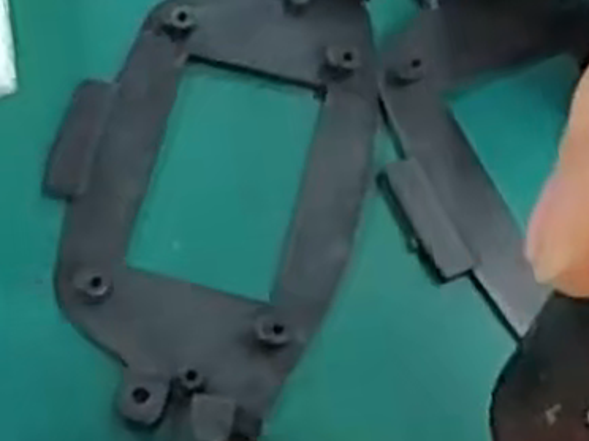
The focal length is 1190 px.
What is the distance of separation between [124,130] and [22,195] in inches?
1.11

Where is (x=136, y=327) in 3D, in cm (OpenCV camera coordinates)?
(-3.4, 2.3, 25.9)

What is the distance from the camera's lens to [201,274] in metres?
0.265

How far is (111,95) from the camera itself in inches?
10.96

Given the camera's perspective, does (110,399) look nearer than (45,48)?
Yes

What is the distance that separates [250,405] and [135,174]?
6.0 centimetres

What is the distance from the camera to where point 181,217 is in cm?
27.0

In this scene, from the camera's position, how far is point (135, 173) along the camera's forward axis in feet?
0.897

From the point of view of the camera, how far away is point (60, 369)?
256 millimetres

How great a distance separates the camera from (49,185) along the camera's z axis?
27.0cm

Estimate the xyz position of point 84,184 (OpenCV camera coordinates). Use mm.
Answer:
(-48, -8, 271)

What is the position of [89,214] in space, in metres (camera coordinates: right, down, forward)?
(-0.047, -0.001, 0.269)

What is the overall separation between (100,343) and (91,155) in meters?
0.045

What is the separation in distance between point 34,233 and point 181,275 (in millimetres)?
35

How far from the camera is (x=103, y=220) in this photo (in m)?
0.268

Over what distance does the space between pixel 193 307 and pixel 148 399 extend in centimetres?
2.3

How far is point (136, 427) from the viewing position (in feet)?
0.826

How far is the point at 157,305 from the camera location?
262 mm
